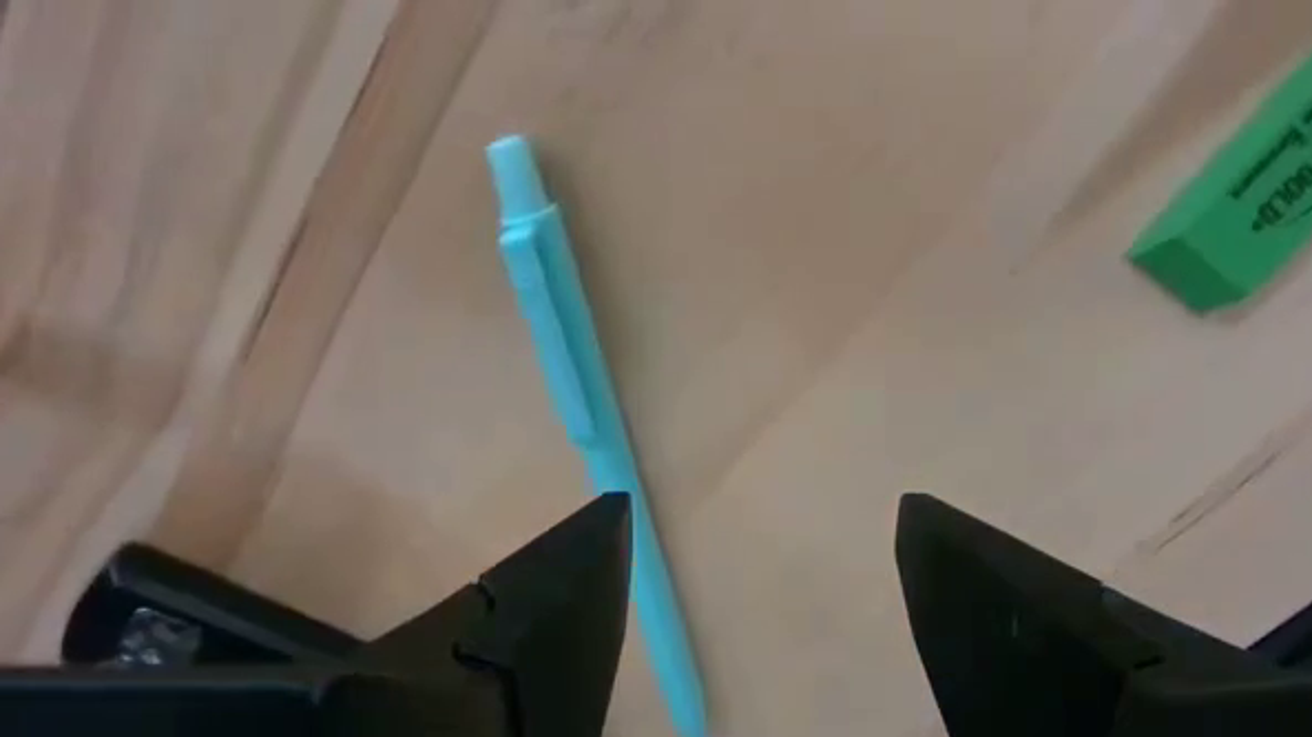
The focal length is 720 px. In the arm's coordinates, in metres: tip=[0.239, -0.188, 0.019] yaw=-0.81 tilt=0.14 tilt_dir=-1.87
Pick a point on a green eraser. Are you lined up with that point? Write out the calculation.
Green eraser: at (1271, 189)
Going straight down, the gripper lands at: (752, 418)
Offset right in the picture ≈ 0.087 m
Offset up in the picture ≈ 0.045 m
Picture right, in the arm's axes = (cos(yaw), sin(yaw)) = (cos(-0.81), sin(-0.81)) = (0.689, -0.724)
Picture up, in the arm's axes = (-sin(yaw), cos(yaw)) = (0.724, 0.689)
Move = offset right · picture right + offset up · picture up = 0.087 · (0.689, -0.724) + 0.045 · (0.724, 0.689) = (0.093, -0.032) m
New position = tip + move = (0.239, -0.188) + (0.093, -0.032) = (0.332, -0.220) m
Distance to move = √(0.093² + (-0.032)²) = 0.098 m
Lined up (within 0.02 m)? 0.098 ≥ 0.02, so no
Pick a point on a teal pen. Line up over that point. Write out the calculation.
Teal pen: at (580, 388)
Going straight down, the gripper lands at: (752, 418)
Offset right in the picture ≈ -0.031 m
Offset up in the picture ≈ 0.013 m
Picture right, in the arm's axes = (cos(yaw), sin(yaw)) = (cos(-0.81), sin(-0.81)) = (0.689, -0.724)
Picture up, in the arm's axes = (-sin(yaw), cos(yaw)) = (0.724, 0.689)
Move = offset right · picture right + offset up · picture up = -0.031 · (0.689, -0.724) + 0.013 · (0.724, 0.689) = (-0.012, 0.031) m
New position = tip + move = (0.239, -0.188) + (-0.012, 0.031) = (0.227, -0.157) m
Distance to move = √((-0.012)² + 0.031²) = 0.033 m
Already lined up (within 0.02 m)? 0.033 ≥ 0.02, so no
